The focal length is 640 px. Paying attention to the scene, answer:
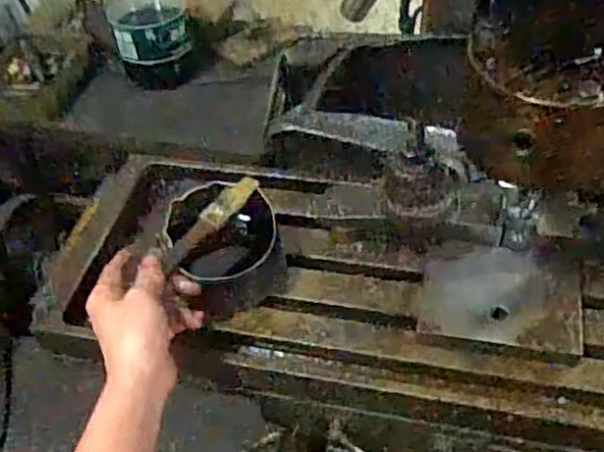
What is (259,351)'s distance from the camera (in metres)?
0.54

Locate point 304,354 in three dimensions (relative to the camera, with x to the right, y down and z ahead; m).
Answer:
(0.003, 0.113, 0.538)

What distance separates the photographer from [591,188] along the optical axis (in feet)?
1.78

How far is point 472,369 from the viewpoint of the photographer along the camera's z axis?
512 millimetres

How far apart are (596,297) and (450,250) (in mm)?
127

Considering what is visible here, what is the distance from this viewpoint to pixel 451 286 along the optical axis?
549 millimetres

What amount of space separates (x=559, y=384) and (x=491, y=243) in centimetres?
13.3

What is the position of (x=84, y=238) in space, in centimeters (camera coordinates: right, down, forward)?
(-21.9, 1.7, 65.1)

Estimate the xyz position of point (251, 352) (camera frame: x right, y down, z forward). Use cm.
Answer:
(-4.2, 11.2, 54.1)

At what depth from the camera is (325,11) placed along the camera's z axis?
177.5cm

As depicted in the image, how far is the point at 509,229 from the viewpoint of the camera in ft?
1.84

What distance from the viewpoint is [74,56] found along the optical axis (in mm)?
1689

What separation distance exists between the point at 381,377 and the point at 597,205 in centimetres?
23.1

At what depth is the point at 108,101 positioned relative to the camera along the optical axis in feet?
5.77

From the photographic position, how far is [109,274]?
507 millimetres
